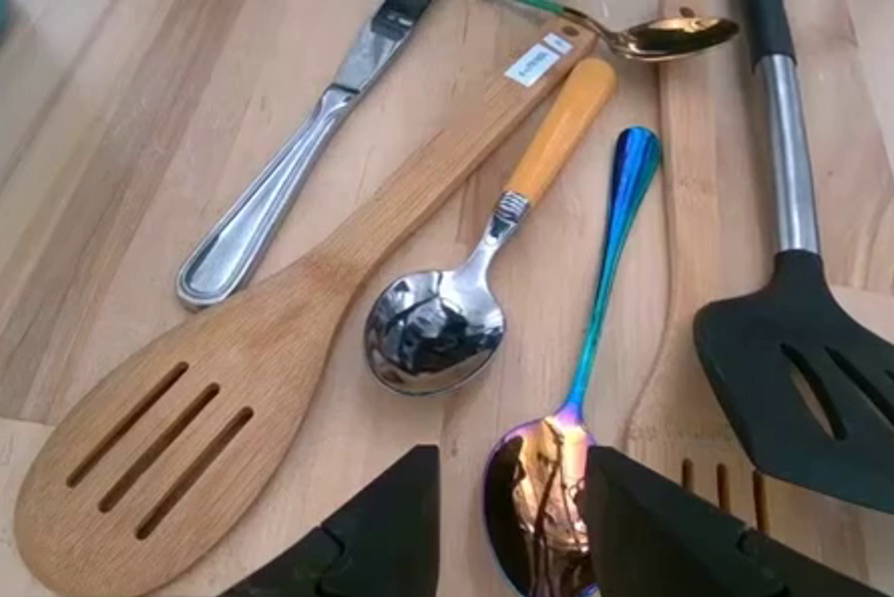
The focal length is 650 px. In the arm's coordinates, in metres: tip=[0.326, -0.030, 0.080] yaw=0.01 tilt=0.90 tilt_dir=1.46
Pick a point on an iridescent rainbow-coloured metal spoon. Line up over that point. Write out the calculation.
Iridescent rainbow-coloured metal spoon: pixel (551, 511)
Going straight down, the gripper lands at: (452, 589)
Offset right in the picture: about 0.024 m
Offset up in the picture: about 0.016 m
Picture right, in the arm's axes = (cos(yaw), sin(yaw)) = (cos(0.01), sin(0.01)) = (1.000, 0.010)
Picture up, in the arm's axes = (-sin(yaw), cos(yaw)) = (-0.010, 1.000)
Move = offset right * picture right + offset up * picture up = 0.024 * (1.000, 0.010) + 0.016 * (-0.010, 1.000) = (0.024, 0.016) m
New position = tip + move = (0.326, -0.030) + (0.024, 0.016) = (0.350, -0.014) m
Distance to move = sqrt(0.024^2 + 0.016^2) = 0.029 m
Lined up already (within 0.02 m)? 0.029 >= 0.02, so no
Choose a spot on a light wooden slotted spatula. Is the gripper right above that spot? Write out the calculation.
Light wooden slotted spatula: pixel (191, 435)
Going straight down, the gripper lands at: (452, 589)
Offset right in the picture: about -0.075 m
Offset up in the picture: about 0.037 m
Picture right, in the arm's axes = (cos(yaw), sin(yaw)) = (cos(0.01), sin(0.01)) = (1.000, 0.010)
Picture up, in the arm's axes = (-sin(yaw), cos(yaw)) = (-0.010, 1.000)
Move = offset right * picture right + offset up * picture up = -0.075 * (1.000, 0.010) + 0.037 * (-0.010, 1.000) = (-0.075, 0.036) m
New position = tip + move = (0.326, -0.030) + (-0.075, 0.036) = (0.251, 0.006) m
Distance to move = sqrt((-0.075)^2 + 0.036^2) = 0.083 m
Lined up (within 0.02 m)? 0.083 >= 0.02, so no
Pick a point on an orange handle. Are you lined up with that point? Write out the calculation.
Orange handle: pixel (563, 131)
Going straight down, the gripper lands at: (452, 589)
Offset right in the picture: about 0.043 m
Offset up in the picture: about 0.174 m
Picture right, in the arm's axes = (cos(yaw), sin(yaw)) = (cos(0.01), sin(0.01)) = (1.000, 0.010)
Picture up, in the arm's axes = (-sin(yaw), cos(yaw)) = (-0.010, 1.000)
Move = offset right * picture right + offset up * picture up = 0.043 * (1.000, 0.010) + 0.174 * (-0.010, 1.000) = (0.041, 0.174) m
New position = tip + move = (0.326, -0.030) + (0.041, 0.174) = (0.367, 0.144) m
Distance to move = sqrt(0.041^2 + 0.174^2) = 0.179 m
Lined up (within 0.02 m)? 0.179 >= 0.02, so no
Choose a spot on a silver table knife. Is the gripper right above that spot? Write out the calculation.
Silver table knife: pixel (282, 181)
Going straight down, the gripper lands at: (452, 589)
Offset right in the picture: about -0.063 m
Offset up in the picture: about 0.137 m
Picture right, in the arm's axes = (cos(yaw), sin(yaw)) = (cos(0.01), sin(0.01)) = (1.000, 0.010)
Picture up, in the arm's axes = (-sin(yaw), cos(yaw)) = (-0.010, 1.000)
Move = offset right * picture right + offset up * picture up = -0.063 * (1.000, 0.010) + 0.137 * (-0.010, 1.000) = (-0.064, 0.136) m
New position = tip + move = (0.326, -0.030) + (-0.064, 0.136) = (0.262, 0.106) m
Distance to move = sqrt((-0.064)^2 + 0.136^2) = 0.150 m
Lined up (within 0.02 m)? 0.150 >= 0.02, so no
